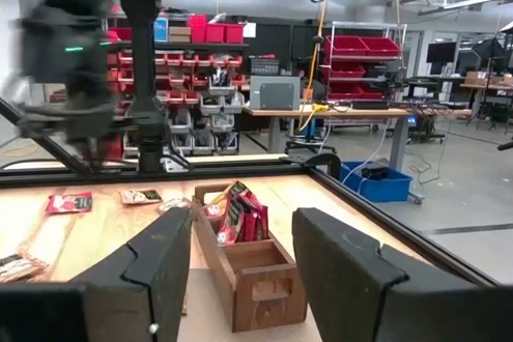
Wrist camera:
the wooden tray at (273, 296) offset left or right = Right: 5.3 cm.
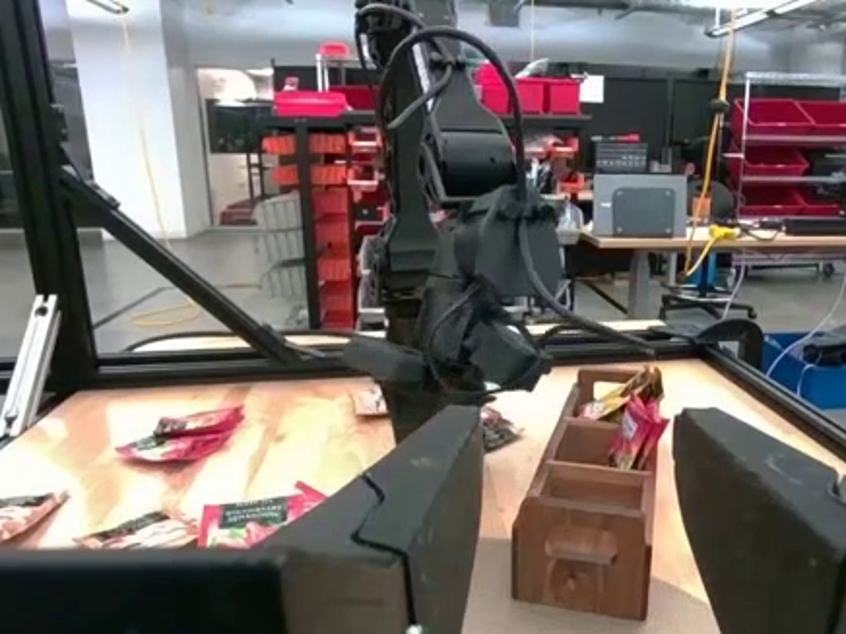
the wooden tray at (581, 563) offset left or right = Right: 2.7 cm.
